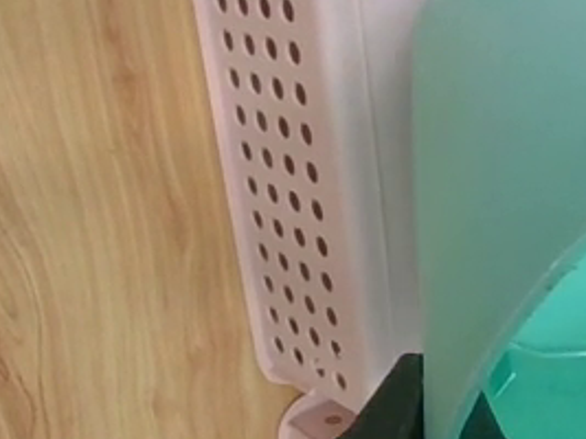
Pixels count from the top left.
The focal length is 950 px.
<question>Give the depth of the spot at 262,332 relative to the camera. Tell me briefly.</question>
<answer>Approximately 43.2cm.</answer>
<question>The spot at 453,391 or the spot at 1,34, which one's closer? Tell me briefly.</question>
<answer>Going with the spot at 453,391.</answer>
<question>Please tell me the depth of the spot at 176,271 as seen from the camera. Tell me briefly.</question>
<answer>I'd estimate 40.8cm.</answer>
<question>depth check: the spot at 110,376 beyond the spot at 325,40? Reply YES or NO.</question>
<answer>YES</answer>
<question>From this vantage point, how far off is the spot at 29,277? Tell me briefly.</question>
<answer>I'd say 37.9cm.</answer>
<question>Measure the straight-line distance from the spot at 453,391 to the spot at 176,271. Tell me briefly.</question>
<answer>approx 31.5cm</answer>
